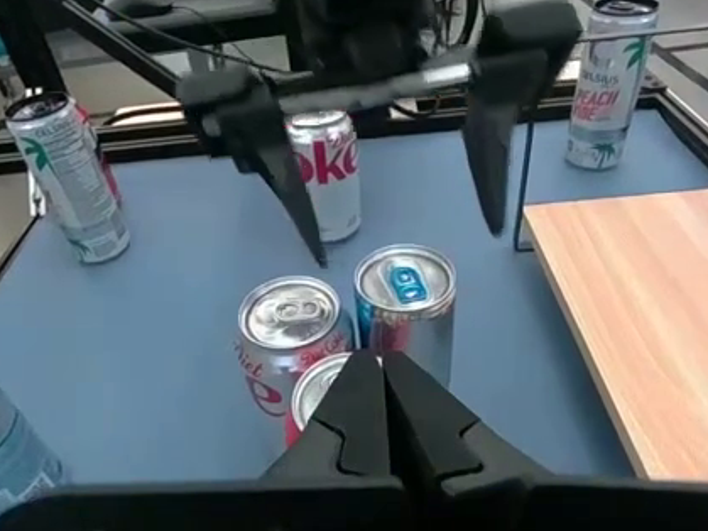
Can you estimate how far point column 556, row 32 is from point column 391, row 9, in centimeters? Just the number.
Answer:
7.4
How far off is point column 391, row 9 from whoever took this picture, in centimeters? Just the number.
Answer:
25.1
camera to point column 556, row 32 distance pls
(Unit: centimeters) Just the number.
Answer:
24.9
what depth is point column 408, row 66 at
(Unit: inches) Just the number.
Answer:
10.3
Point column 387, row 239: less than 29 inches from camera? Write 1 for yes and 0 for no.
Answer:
1
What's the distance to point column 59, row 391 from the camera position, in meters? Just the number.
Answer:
0.415
